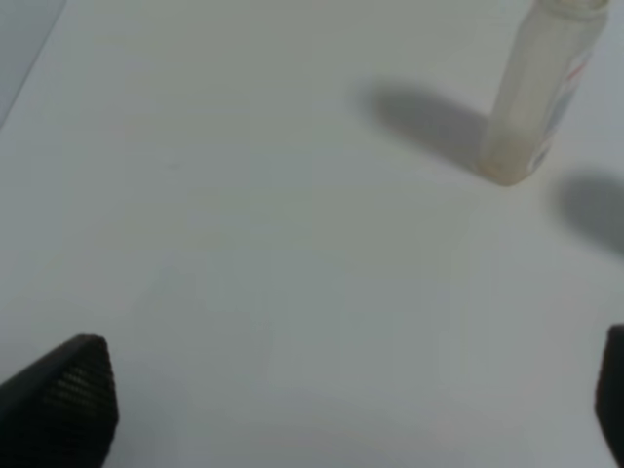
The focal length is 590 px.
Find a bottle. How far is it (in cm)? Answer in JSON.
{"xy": [560, 31], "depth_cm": 35.9}
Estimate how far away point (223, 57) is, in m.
0.54
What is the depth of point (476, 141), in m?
0.49
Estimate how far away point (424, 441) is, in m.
0.35
